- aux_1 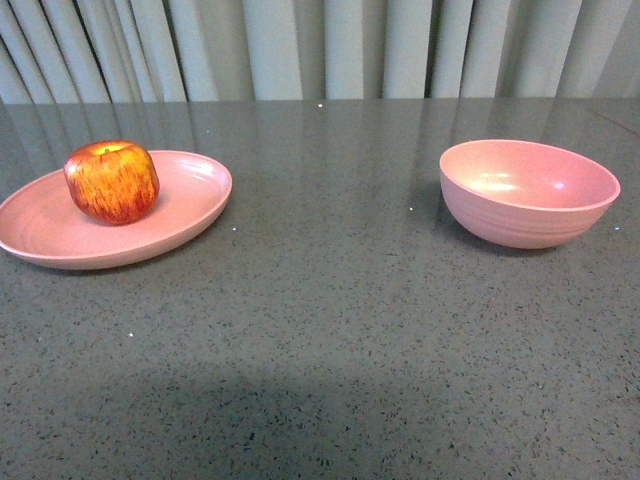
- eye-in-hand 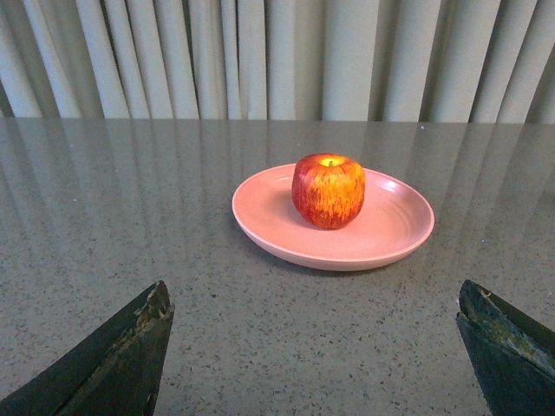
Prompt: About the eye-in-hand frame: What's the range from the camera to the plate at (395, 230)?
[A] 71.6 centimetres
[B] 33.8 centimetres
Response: B

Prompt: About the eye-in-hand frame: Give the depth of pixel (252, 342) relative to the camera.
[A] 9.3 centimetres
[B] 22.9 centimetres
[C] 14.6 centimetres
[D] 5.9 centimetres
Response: B

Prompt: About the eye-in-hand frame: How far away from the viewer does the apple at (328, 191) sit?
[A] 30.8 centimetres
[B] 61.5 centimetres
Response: A

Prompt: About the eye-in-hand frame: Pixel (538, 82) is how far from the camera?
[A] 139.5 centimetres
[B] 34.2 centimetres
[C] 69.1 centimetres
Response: C

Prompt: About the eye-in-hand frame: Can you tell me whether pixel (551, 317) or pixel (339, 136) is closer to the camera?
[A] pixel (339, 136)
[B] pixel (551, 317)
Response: B

